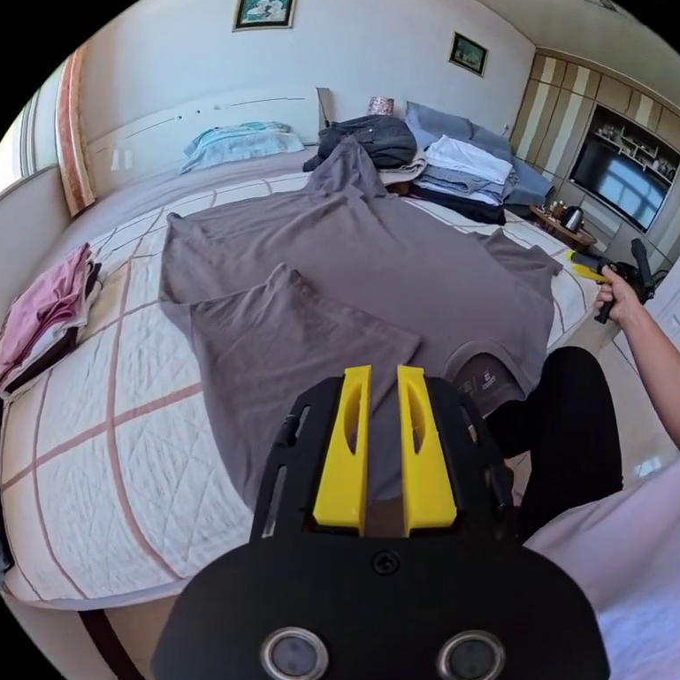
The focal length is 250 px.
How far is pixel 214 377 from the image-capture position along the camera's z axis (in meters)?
0.25

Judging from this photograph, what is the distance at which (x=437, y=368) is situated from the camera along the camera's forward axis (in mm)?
287

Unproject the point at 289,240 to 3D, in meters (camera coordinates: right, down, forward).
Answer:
(-0.103, -0.196, 0.476)

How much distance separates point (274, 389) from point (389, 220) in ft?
1.62

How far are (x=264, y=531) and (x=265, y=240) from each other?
516 mm

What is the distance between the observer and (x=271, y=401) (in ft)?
0.79

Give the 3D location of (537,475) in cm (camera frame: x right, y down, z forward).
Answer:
(35.3, 23.8, 31.0)

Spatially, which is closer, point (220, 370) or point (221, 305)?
point (220, 370)

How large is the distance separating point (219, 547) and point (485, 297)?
50.2 cm

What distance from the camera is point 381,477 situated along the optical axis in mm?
254

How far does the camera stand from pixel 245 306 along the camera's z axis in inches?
12.89

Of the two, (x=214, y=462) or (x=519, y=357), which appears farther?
(x=519, y=357)

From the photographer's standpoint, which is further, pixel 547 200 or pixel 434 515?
pixel 547 200

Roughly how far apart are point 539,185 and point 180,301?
12.855 ft

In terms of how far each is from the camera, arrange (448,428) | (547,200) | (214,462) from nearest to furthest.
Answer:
1. (448,428)
2. (214,462)
3. (547,200)

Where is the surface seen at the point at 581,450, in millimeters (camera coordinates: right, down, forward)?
(391, 169, 250)

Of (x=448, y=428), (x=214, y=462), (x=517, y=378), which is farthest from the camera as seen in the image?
(x=517, y=378)

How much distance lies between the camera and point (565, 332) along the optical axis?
1.404 feet

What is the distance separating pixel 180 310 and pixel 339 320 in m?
0.22

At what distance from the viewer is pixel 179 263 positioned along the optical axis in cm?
44.1

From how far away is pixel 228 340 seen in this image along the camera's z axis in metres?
0.28

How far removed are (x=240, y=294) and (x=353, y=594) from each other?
360mm

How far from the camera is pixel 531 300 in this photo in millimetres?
392
